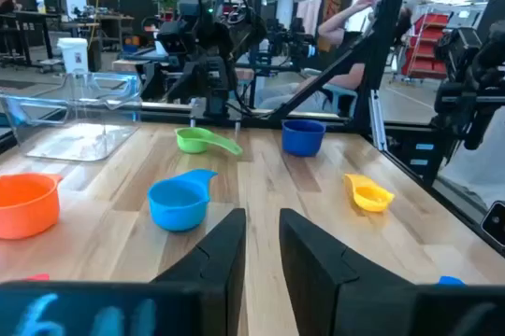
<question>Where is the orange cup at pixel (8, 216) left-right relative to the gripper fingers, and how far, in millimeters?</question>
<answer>left: 251 millimeters</answer>
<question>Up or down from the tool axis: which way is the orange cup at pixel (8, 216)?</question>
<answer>down</answer>
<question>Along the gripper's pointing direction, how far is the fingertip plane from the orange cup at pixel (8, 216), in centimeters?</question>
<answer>18.1 centimeters</answer>
